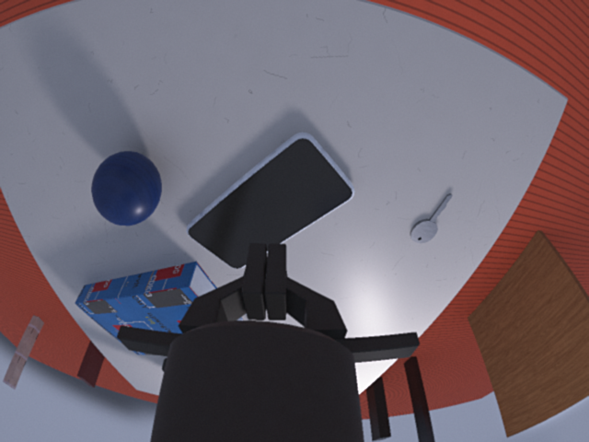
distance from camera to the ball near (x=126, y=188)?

Approximately 16.3 cm

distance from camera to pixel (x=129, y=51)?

Approximately 14.8 cm

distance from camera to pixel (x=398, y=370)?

Approximately 224.9 cm

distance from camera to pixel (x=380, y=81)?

Approximately 16.8 cm

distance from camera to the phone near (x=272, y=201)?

Approximately 21.9 cm

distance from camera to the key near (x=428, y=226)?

Approximately 24.2 cm

